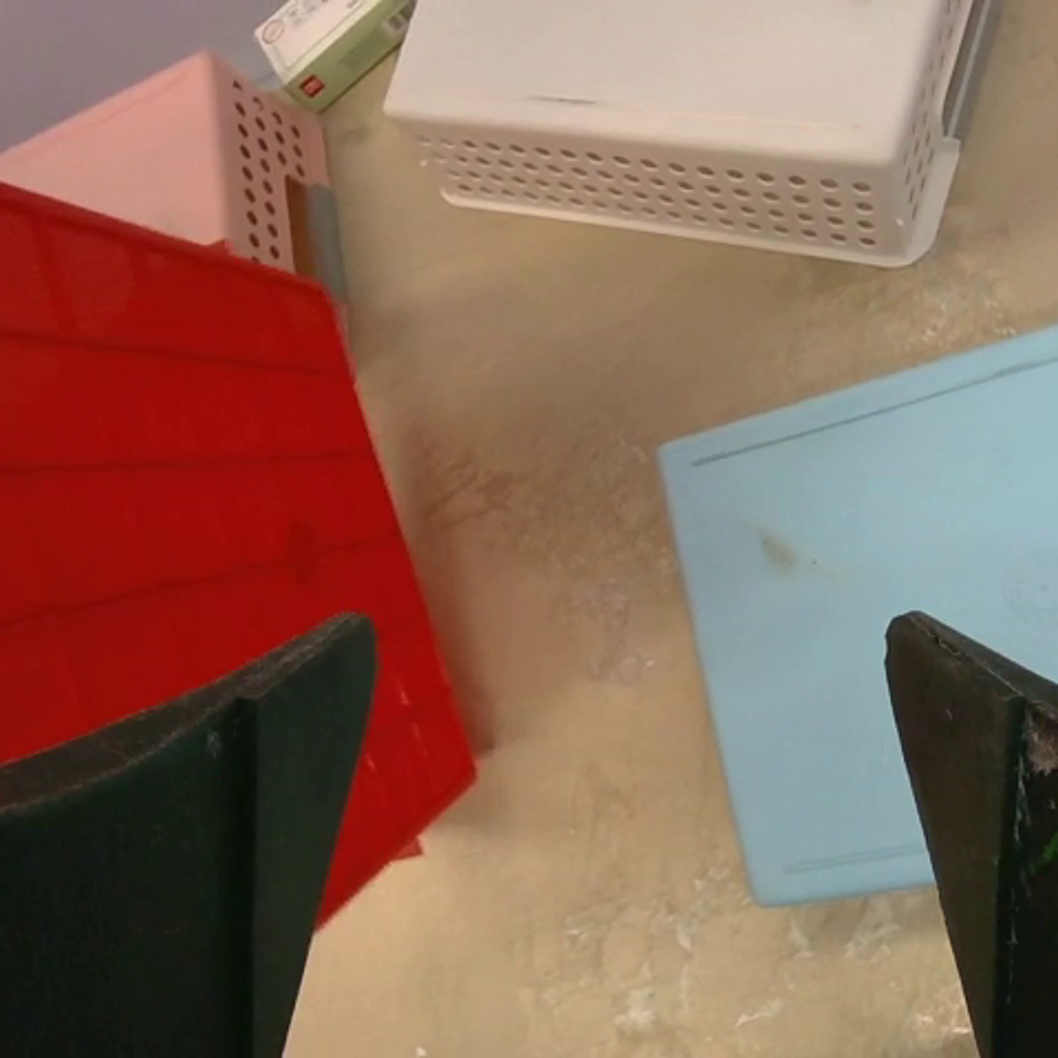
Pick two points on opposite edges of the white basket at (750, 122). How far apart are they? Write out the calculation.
Real span ≈ 27.8 cm
Opposite edges: (413, 133), (955, 133)
Span in the image = 955 − 413 = 542 px
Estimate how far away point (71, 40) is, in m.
0.549
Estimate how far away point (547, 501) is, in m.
0.474
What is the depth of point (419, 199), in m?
0.533
